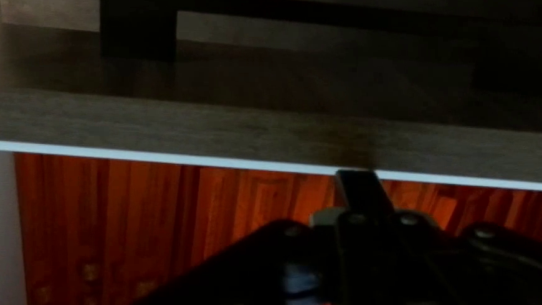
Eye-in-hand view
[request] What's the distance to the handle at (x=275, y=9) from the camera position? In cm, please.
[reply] 21.0
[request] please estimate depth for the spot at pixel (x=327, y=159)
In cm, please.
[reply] 15.8
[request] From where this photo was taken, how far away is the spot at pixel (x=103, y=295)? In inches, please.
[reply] 11.2
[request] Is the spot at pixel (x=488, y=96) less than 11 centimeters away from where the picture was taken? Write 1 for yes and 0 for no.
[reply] 0
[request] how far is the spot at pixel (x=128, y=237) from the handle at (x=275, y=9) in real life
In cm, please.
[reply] 15.7
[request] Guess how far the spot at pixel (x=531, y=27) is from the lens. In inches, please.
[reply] 8.5
